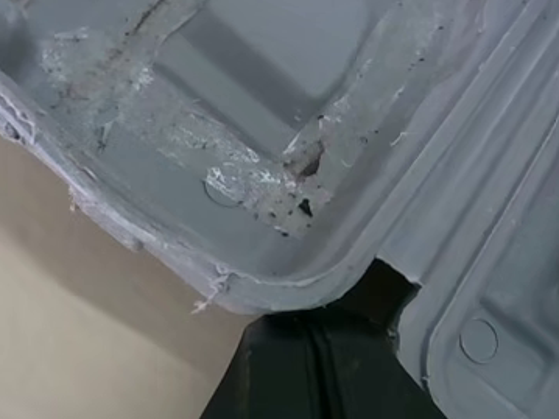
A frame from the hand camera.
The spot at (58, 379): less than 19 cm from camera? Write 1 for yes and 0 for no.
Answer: 1
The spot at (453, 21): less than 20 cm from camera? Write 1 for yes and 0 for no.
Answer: 1
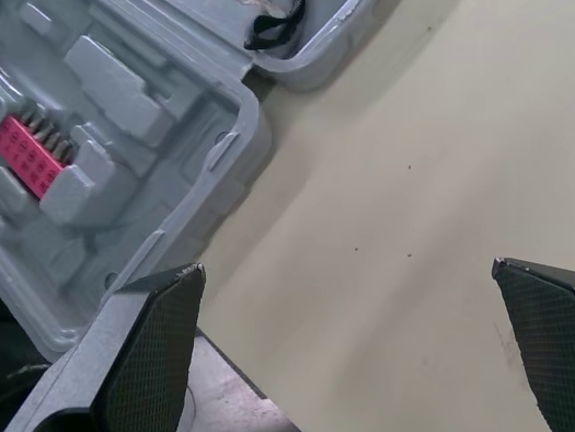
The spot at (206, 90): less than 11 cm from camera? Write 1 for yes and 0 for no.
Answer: 0
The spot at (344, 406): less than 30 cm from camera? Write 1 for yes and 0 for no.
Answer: 1
